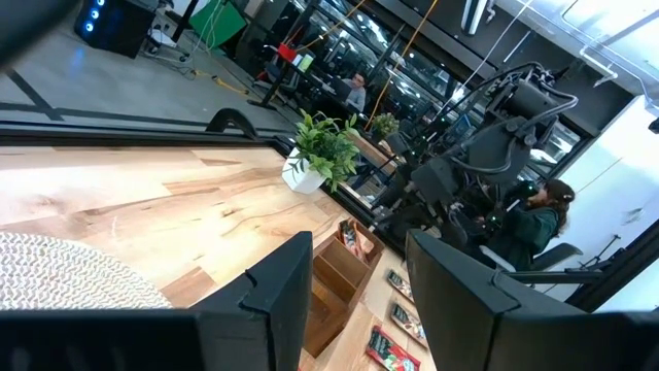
- the round grey-white woven disc offset left or right of the gripper (cm): 20.2 to the left
- Cam-frame end effector up/down to face the round grey-white woven disc: down
- end effector to the round grey-white woven disc axial (cm): 10.2
